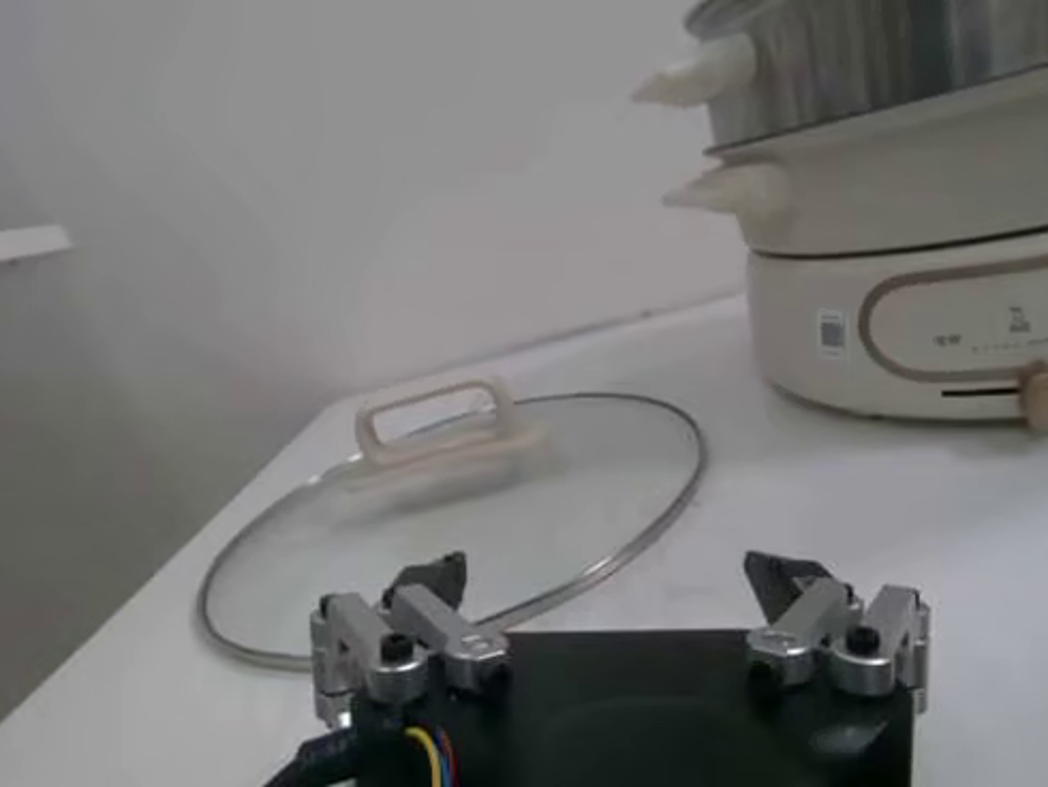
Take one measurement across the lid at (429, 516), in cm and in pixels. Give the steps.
Actual span ≈ 29.1 cm
Edge pixels: (215, 562), (705, 458)
Span in pixels = sqrt((705 - 215)^2 + (562 - 458)^2) = 501 px
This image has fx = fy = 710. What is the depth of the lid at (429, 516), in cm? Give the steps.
Distance = focal length * actual span / span in pixels = 710 * 29.1 / 501 = 41.2 cm
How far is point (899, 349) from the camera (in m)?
0.324
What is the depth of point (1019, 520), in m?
0.258
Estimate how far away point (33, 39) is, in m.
0.657
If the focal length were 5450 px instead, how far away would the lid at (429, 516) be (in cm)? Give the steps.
Distance = focal length * actual span / span in pixels = 5450 * 29.1 / 501 = 316.6 cm
